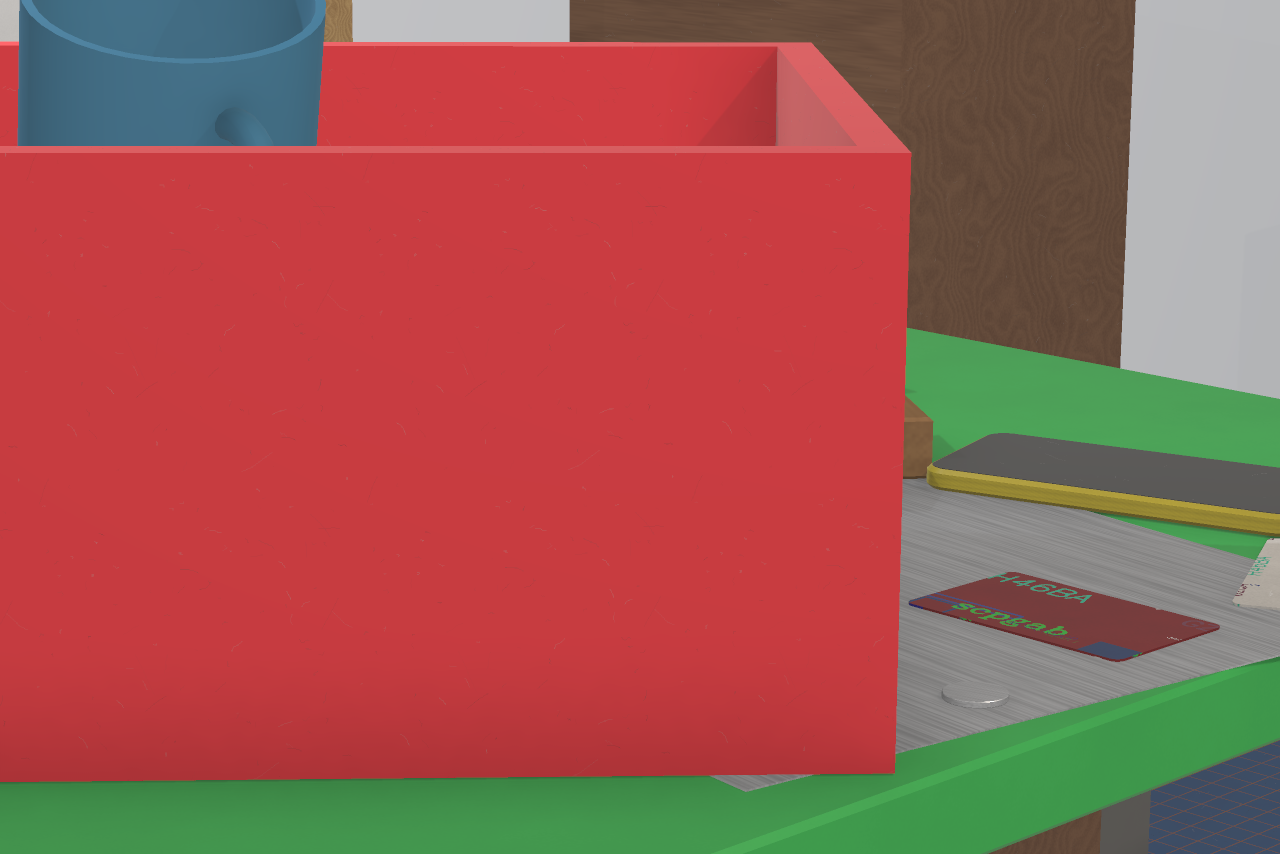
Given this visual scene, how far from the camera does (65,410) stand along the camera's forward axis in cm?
82.6

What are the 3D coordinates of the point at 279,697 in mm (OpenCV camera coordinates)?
(-97, 72, 847)

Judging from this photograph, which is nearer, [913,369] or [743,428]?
[743,428]

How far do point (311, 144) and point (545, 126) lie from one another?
0.14 metres

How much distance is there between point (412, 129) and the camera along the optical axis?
1062mm

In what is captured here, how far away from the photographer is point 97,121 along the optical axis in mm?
899

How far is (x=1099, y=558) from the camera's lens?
42.28 inches

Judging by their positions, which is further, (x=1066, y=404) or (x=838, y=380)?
(x=1066, y=404)

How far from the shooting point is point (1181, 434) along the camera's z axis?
4.121ft

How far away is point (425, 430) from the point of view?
32.76 inches

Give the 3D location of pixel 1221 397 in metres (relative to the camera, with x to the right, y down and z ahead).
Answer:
(0.243, -0.012, 1.322)

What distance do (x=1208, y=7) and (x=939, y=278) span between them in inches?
79.50

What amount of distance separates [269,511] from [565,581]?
0.08 metres

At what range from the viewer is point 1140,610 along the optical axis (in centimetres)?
101.1

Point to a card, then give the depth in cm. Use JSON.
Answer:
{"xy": [1065, 616], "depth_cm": 100.4}

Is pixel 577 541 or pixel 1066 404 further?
pixel 1066 404

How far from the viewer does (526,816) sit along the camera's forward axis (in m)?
0.83

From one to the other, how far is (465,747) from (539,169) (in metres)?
0.16
